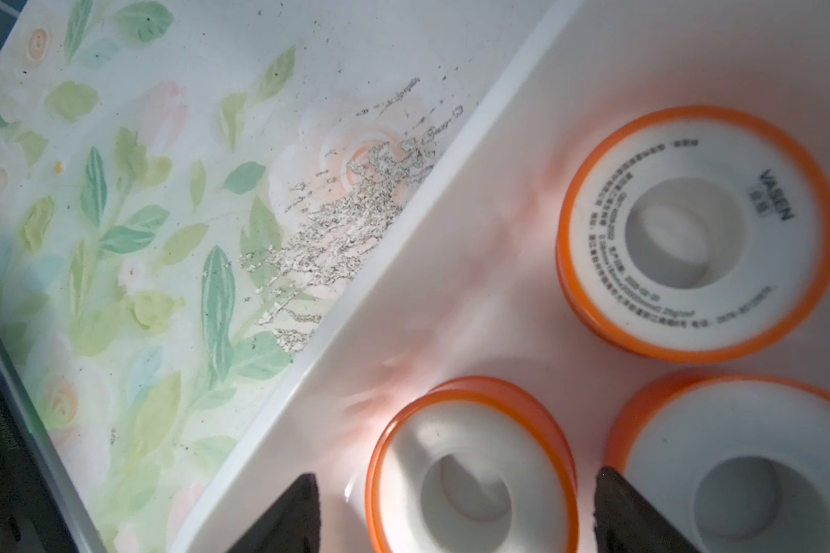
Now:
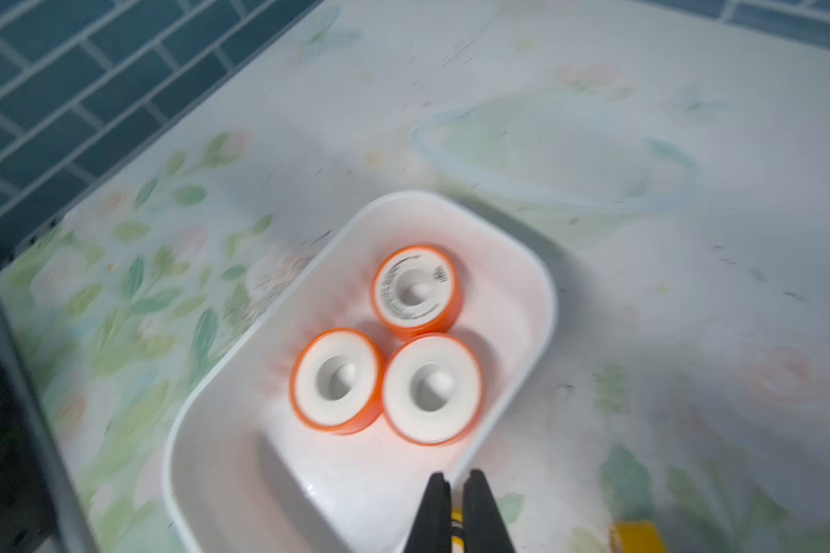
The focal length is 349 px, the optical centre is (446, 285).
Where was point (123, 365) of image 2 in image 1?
[111, 339]
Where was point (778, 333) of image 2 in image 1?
out of view
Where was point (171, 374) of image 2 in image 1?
[179, 363]
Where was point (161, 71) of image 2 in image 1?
out of view
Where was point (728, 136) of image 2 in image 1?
out of view
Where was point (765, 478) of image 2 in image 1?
out of view
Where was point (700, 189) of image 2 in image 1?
out of view
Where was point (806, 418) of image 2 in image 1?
out of view
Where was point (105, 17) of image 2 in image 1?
out of view
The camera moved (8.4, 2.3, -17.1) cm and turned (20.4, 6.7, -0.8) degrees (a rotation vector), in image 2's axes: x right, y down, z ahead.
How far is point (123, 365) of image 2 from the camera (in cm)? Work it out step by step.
In image 1: (111, 339)
Lens distortion: small
With the camera's turn undone = (111, 339) rotated by (-20.4, -6.7, 0.8) degrees = (-39, 493)
Disparity in x = -39 - 123 = -162 px
Pixels from centre = -39 - 446 = -485 px
Depth = (focal length × move right - pixels from centre × move ahead) / disparity = (349 × 8.4 - (-485) × (-17.1)) / (-162) = (2931.6 - 8293.5) / (-162) = -5361.9 / (-162) = 33.1 cm
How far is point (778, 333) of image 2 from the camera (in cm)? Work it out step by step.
In image 1: out of view, so can't triangulate
Depth by eye ≈ 24.8 cm
